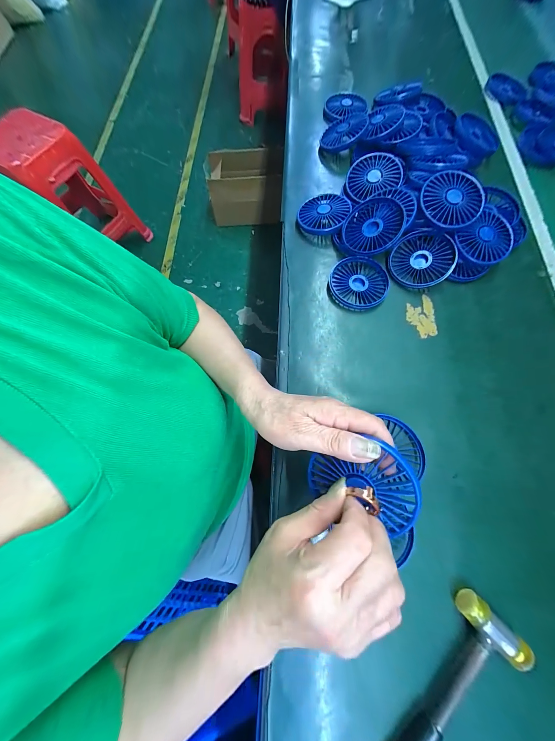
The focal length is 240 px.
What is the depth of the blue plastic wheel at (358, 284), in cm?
37.3
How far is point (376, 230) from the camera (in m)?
0.36
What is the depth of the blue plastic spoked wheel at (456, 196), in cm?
35.2
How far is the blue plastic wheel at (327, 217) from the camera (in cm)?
40.7
